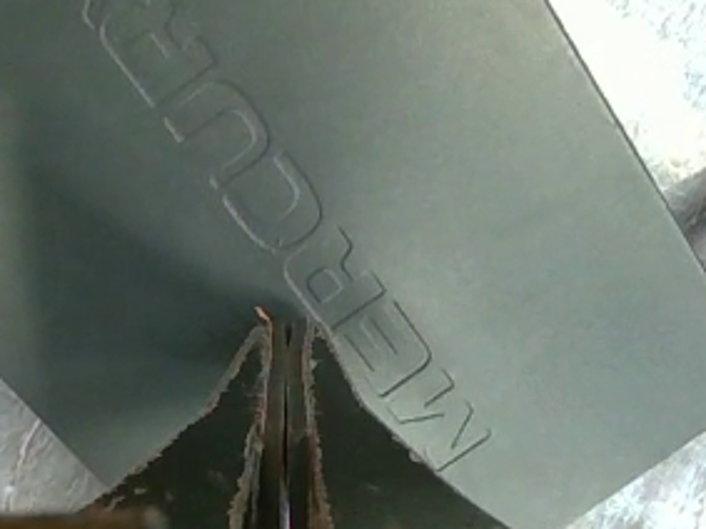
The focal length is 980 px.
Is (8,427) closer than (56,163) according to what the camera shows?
No

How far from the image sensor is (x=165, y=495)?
8.6 centimetres

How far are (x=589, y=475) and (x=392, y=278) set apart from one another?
5.1cm

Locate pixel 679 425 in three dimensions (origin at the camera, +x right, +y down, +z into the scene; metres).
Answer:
(0.055, 0.027, 0.169)

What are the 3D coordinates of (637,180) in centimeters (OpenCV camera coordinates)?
(4.4, -1.3, 15.3)

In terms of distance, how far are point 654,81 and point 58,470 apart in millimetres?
130

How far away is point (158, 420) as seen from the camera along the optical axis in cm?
15.2

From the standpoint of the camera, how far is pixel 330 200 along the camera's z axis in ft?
0.476

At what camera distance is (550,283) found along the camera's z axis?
0.157m

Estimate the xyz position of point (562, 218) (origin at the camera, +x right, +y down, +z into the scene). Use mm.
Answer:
(32, -7, 153)

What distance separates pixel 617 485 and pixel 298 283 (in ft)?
0.220

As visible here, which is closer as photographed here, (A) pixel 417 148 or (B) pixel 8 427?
(A) pixel 417 148

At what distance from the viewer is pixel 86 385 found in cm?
14.8

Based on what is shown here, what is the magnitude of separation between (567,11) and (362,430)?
96 millimetres

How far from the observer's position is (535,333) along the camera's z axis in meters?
0.159

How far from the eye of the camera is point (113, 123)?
0.443 ft

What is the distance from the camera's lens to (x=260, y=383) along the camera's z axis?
0.121 m

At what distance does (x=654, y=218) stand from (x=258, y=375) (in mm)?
70

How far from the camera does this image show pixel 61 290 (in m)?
0.142

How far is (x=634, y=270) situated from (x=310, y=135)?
0.057m
